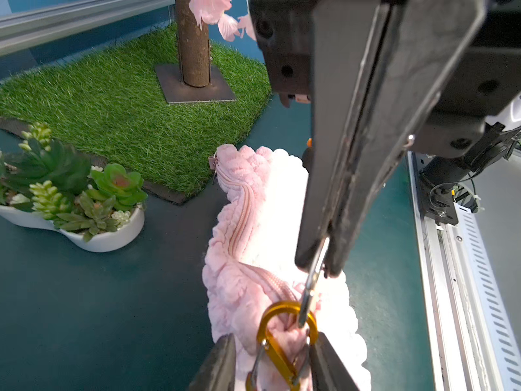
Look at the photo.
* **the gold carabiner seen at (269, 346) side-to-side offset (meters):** 0.002 left
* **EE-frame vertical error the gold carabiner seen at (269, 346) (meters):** 0.009 down
